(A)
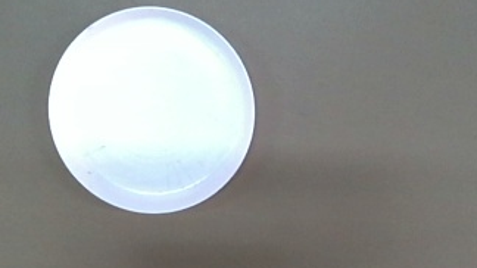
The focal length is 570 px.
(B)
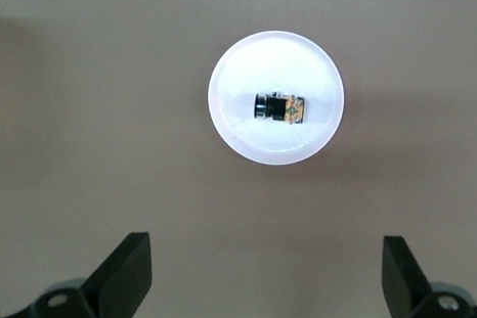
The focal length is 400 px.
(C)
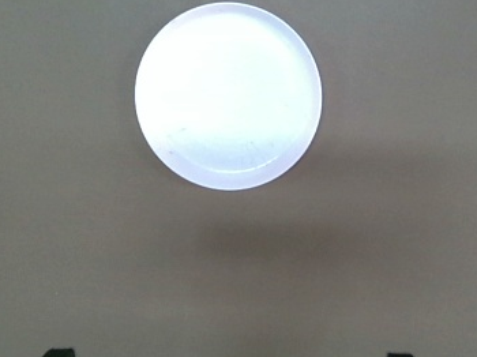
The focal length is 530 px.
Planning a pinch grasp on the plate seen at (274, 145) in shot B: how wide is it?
around 18.7 centimeters
